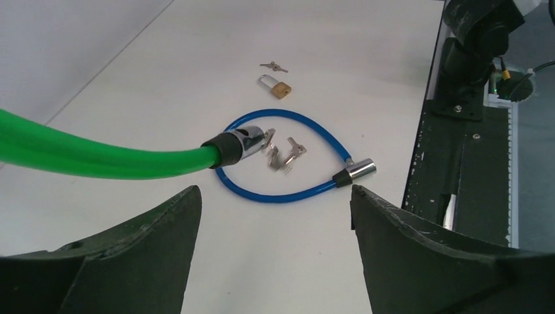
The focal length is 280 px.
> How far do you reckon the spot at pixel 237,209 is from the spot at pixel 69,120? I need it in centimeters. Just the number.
44.8
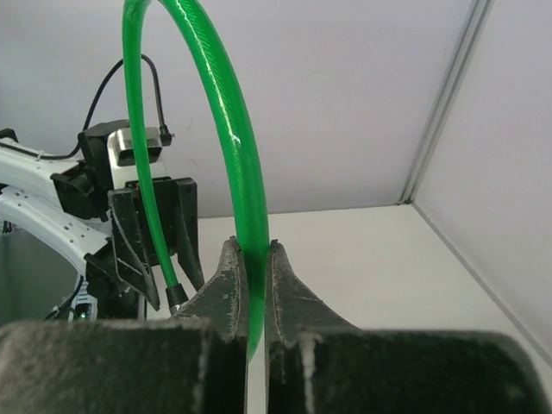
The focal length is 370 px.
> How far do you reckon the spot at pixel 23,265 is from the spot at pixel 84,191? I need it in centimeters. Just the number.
39.4
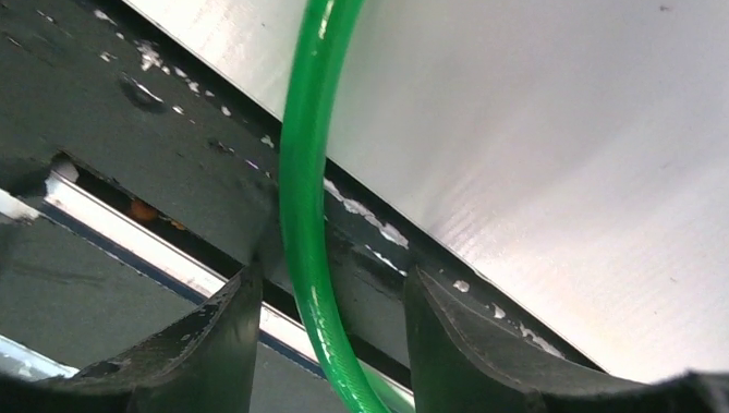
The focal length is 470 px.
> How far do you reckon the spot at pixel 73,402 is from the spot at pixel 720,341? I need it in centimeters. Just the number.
20.4
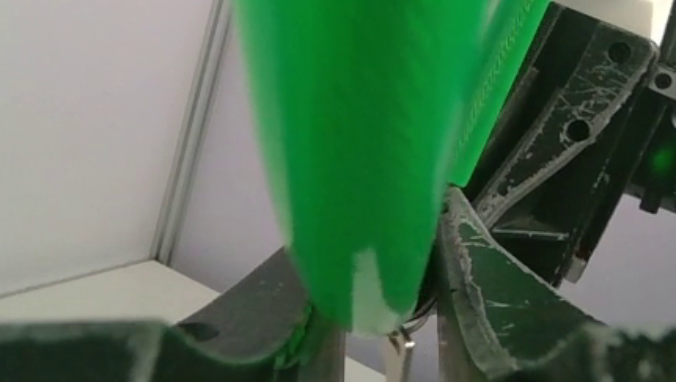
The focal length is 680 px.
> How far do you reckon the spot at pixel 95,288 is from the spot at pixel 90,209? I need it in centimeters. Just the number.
11.1
